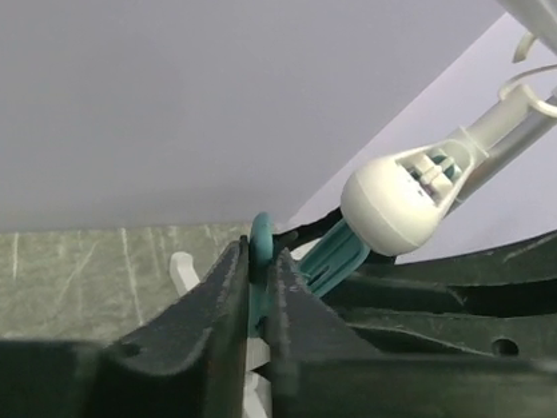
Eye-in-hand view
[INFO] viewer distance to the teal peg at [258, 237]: 0.143 m.
